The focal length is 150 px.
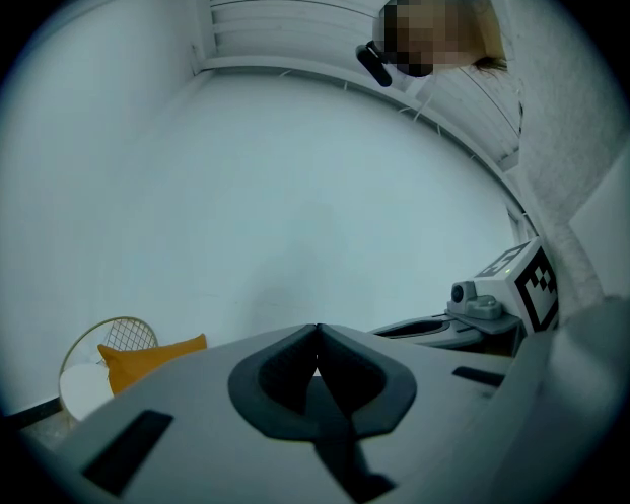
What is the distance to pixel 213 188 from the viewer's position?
76.0 centimetres

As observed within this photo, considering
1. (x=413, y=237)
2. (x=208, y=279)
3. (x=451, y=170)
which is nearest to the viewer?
(x=208, y=279)

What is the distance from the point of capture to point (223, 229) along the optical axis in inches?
29.05

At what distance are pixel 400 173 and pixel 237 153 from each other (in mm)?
1223

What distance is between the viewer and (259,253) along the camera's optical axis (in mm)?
756

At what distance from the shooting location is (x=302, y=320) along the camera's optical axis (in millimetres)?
721

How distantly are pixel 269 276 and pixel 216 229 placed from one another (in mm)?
379

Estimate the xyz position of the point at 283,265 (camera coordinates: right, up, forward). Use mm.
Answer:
(-160, -67, 768)

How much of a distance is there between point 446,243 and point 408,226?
467mm

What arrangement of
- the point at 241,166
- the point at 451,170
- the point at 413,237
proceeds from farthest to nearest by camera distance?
the point at 451,170
the point at 413,237
the point at 241,166

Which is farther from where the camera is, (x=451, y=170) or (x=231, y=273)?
(x=451, y=170)

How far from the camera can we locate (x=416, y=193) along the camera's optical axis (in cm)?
108.0

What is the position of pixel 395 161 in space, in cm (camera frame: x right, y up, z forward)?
(67.7, 76.8, 109.6)

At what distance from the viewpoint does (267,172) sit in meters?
0.85

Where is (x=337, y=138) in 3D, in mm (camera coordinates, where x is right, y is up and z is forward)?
(169, 877, 1012)

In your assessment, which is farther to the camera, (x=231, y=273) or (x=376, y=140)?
(x=376, y=140)

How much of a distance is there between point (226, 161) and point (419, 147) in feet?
5.84

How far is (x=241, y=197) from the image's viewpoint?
0.79 metres

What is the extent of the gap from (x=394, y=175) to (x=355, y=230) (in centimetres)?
63.4

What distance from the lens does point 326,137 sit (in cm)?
99.2

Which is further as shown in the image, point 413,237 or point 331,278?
point 413,237

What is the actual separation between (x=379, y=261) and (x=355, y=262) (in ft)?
0.55

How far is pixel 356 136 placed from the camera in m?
1.06
